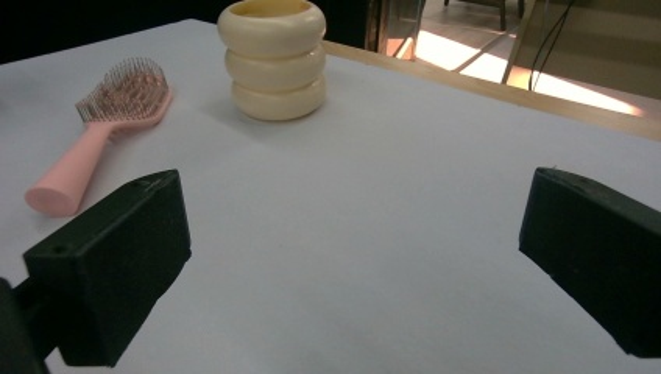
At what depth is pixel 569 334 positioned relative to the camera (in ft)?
0.589

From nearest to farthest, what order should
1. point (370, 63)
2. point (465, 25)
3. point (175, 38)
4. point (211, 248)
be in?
point (211, 248), point (370, 63), point (175, 38), point (465, 25)

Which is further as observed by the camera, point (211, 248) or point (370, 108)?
point (370, 108)

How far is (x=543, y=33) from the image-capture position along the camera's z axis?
1.274 meters

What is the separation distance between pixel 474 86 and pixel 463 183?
0.796ft

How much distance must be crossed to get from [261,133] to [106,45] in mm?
385

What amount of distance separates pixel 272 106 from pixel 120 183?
150mm

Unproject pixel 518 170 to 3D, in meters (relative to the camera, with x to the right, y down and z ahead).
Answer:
(0.161, -0.014, 0.288)

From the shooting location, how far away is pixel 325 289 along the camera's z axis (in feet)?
0.665

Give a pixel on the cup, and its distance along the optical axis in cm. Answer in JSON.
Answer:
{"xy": [272, 58], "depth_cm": 30.8}

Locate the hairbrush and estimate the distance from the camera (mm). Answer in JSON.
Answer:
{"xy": [102, 131], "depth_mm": 299}

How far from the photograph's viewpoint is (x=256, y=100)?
0.336m

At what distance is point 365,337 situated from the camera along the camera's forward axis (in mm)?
180

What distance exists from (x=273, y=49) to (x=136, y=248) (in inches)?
10.61

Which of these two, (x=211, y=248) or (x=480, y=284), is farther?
(x=211, y=248)

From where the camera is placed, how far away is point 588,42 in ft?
3.957

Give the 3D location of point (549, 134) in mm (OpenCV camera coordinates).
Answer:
(216, -51, 331)

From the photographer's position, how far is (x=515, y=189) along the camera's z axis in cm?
26.9

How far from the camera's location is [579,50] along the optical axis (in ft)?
4.051
